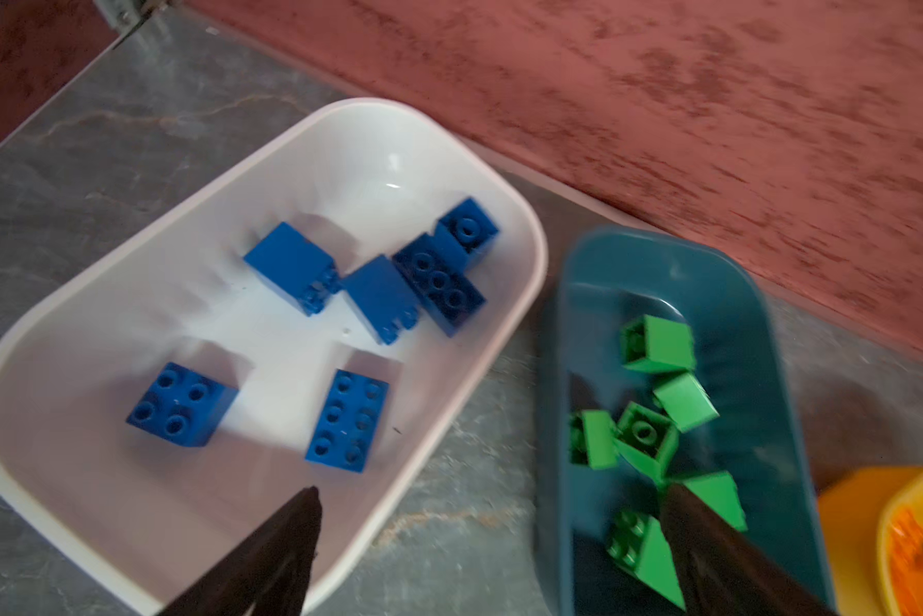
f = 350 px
**Question:** How much more forward travel do the fingers need to be level with the white container at (142, 506)?
**Answer:** 1.7 inches

**Question:** Q: lateral offset of the dark blue lego at (383, 298) from the end effector's fingertips.
**Answer:** left 2.5 inches

**Question:** Work out how far the gripper fingertips are from the blue brick at (356, 398).
**Answer:** 5.2 inches

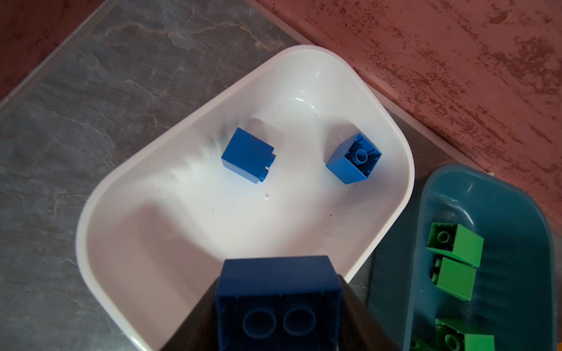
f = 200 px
**Question:** How much more forward travel do the fingers need to be level with the small green plastic brick at (453, 242)?
**Answer:** 3.9 inches

**Question:** Q: lateral offset of the small green plastic brick at (453, 242) from the end effector's fingertips.
**Answer:** right 7.6 inches

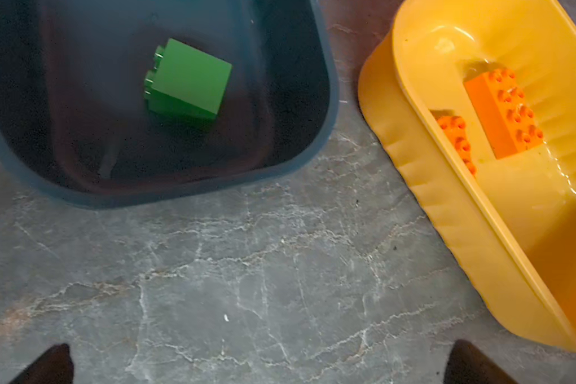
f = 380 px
**Question:** How much more forward travel do the fingers need to be level with the yellow tub at (574, 230)?
**Answer:** 7.2 inches

**Question:** Q: lateral offset of the yellow tub at (574, 230) from the end effector's fingertips.
**Answer:** right 10.2 inches

